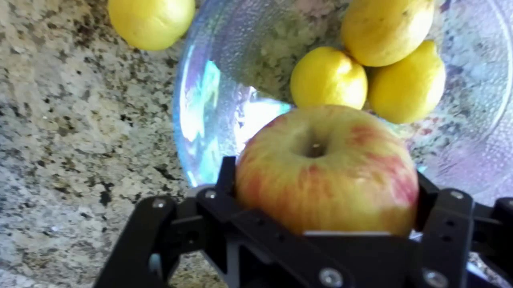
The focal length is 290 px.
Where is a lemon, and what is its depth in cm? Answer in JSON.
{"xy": [328, 78], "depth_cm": 22.6}
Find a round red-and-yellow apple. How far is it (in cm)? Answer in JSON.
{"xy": [326, 172], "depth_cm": 11.4}
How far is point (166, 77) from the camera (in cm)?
28.7
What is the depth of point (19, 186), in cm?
35.1
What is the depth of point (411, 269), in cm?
7.3
